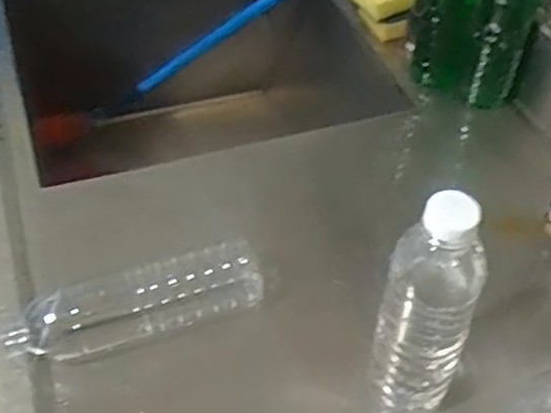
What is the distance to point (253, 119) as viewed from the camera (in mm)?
1376

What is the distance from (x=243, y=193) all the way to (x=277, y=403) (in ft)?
1.019

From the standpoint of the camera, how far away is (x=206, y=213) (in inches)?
32.27

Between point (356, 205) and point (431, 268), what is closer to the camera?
point (431, 268)

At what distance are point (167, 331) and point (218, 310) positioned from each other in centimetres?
4.6

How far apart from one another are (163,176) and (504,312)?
37.5 centimetres

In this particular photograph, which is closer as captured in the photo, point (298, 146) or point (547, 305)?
point (547, 305)

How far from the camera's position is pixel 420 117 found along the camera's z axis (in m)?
0.846

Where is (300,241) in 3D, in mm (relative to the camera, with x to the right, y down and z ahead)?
(33, 45, 894)

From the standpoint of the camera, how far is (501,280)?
72.2cm

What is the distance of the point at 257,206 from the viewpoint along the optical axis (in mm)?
839

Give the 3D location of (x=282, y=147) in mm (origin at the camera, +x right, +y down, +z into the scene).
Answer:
(8, -67, 794)

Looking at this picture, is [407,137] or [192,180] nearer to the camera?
[192,180]

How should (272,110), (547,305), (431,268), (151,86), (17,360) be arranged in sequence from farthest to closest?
(272,110) → (151,86) → (547,305) → (17,360) → (431,268)

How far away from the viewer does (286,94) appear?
4.501 feet

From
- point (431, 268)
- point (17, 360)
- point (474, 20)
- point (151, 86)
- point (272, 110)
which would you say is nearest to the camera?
point (431, 268)

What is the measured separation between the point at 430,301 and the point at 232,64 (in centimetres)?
93.0

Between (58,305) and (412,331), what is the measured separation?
282mm

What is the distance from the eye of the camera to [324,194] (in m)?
0.861

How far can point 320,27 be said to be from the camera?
1.266 m

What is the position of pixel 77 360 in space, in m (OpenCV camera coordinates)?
(-0.161, 0.126, 0.575)

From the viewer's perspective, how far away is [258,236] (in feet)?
2.849

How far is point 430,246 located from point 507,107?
0.442 metres
